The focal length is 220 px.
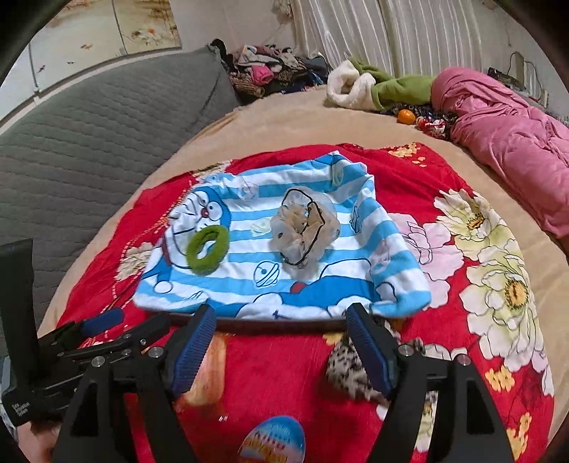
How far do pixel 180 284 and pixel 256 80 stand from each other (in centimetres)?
160.7

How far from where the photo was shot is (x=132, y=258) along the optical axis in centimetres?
34.1

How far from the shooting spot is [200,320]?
9.9cm

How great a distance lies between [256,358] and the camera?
0.198m

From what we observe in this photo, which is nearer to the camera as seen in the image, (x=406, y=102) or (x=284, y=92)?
(x=406, y=102)

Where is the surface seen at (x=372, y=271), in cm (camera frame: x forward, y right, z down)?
(21.2, 9.3, 2.3)

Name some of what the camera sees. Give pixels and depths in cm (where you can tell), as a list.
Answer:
- colourful egg (274, 442)
- pink duvet (505, 142)
- green-and-white garment (373, 86): 61.7 cm
- red blanket (450, 329): 15.7 cm
- tan bed cover (285, 121): 73.1 cm
- grey quilted cushion (89, 142)

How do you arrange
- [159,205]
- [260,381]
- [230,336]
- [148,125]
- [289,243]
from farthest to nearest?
[148,125], [159,205], [289,243], [230,336], [260,381]

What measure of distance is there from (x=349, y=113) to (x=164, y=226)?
74.8cm

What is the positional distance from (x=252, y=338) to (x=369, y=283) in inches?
5.45

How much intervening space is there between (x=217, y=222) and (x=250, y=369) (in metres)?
0.255

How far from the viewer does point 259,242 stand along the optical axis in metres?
0.309

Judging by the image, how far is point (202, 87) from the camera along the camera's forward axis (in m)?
1.003

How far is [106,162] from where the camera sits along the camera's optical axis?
1.822 ft

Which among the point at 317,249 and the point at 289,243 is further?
the point at 289,243

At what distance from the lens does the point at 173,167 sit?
671mm

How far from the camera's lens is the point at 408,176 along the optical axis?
0.980ft

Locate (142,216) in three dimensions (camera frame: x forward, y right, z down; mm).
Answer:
(443, -335, -78)
